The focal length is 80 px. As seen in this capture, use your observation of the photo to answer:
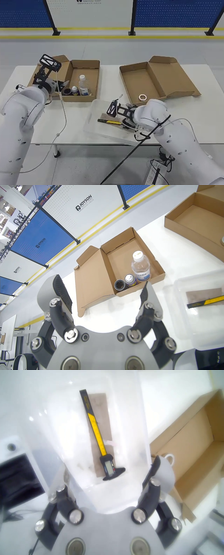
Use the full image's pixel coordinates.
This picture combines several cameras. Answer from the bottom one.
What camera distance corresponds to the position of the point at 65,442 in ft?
0.697

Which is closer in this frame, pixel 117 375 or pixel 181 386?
pixel 117 375

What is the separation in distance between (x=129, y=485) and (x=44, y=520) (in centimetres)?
24.9

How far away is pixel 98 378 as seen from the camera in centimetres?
19.3

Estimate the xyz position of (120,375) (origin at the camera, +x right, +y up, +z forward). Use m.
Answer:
(0.030, 0.216, 0.201)

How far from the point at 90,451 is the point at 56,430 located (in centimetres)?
9.6

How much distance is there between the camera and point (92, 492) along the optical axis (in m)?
0.260

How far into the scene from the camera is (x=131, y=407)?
0.225 metres

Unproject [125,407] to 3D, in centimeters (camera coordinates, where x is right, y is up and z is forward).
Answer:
(4.3, 14.1, 22.2)

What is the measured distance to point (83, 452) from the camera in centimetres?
22.7

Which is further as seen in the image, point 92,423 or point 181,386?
point 181,386

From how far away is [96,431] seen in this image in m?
0.213

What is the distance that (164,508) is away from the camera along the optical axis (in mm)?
73

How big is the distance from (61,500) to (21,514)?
87.5cm

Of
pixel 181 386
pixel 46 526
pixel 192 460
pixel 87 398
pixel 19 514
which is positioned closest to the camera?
pixel 46 526

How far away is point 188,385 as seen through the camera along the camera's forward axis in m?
0.244

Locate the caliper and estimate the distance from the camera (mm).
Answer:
(95,429), 212 mm

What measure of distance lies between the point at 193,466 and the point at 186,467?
0.033 m
